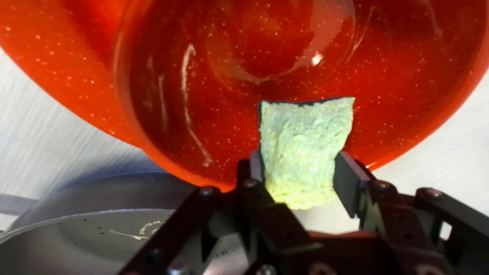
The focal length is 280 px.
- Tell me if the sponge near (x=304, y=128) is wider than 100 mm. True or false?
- false
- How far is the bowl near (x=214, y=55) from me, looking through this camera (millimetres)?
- About 168 mm from the camera.
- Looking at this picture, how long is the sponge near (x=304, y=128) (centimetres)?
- Approximately 6.3 cm.
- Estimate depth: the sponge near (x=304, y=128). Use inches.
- I'd estimate 6.1 in.
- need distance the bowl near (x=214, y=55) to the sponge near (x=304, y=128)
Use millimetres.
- About 69 mm, straight-line.
